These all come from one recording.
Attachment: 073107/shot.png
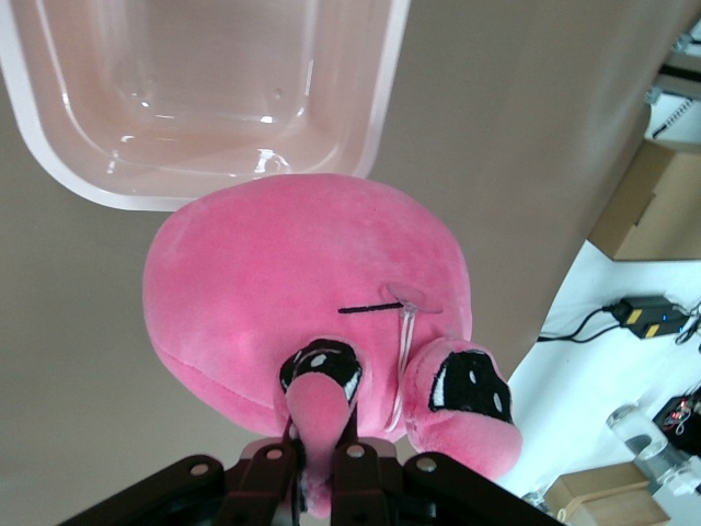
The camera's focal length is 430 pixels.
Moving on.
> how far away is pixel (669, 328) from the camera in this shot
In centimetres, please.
I'd say 91.2 centimetres.
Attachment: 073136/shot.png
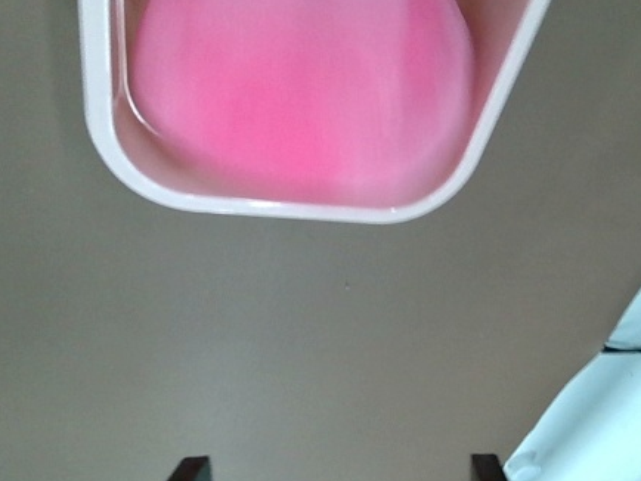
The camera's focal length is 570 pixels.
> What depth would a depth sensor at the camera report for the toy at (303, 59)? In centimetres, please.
Maybe 33.8 centimetres.
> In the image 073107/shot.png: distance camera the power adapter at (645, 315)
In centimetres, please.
85.4 centimetres.
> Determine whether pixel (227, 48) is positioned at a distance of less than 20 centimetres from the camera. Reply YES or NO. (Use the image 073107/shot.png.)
NO
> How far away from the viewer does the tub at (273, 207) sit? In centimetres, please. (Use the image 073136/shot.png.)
Its depth is about 36.3 centimetres.
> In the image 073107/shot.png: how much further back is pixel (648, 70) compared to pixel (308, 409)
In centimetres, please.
Close to 39.3 centimetres.
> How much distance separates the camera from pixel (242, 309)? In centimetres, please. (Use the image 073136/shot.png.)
Estimated at 63.3 centimetres.
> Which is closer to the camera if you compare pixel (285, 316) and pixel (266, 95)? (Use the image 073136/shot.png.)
Pixel (266, 95) is nearer the lens.
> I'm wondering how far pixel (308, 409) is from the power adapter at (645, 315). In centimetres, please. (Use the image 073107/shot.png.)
Close to 94.6 centimetres.
